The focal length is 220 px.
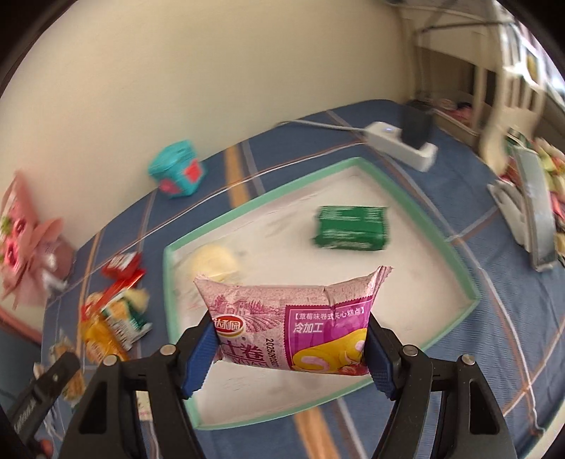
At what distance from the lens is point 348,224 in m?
0.215

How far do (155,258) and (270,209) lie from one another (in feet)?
0.666

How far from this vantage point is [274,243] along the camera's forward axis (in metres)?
0.260

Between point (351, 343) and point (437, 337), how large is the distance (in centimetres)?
12.4

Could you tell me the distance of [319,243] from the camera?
0.756 feet

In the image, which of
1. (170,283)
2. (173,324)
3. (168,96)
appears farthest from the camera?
(168,96)

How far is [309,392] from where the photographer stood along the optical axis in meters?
0.166

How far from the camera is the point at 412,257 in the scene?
0.673ft

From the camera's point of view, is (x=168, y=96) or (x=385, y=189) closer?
(x=385, y=189)

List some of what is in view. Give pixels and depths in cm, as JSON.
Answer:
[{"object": "tray", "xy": [226, 221], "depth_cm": 27.4}, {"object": "pink cake-roll bag", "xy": [293, 318], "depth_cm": 8.7}]

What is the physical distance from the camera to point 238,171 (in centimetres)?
35.9

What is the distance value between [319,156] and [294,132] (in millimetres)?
110

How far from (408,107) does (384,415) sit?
0.353 metres

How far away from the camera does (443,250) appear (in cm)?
18.0

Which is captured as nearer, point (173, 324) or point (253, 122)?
point (173, 324)

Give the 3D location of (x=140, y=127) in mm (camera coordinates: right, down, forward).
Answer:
(-302, -249, 321)

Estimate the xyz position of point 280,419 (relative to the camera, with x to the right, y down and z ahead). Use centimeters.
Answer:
(-0.5, 16.0, 15.7)

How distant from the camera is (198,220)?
31.6 centimetres
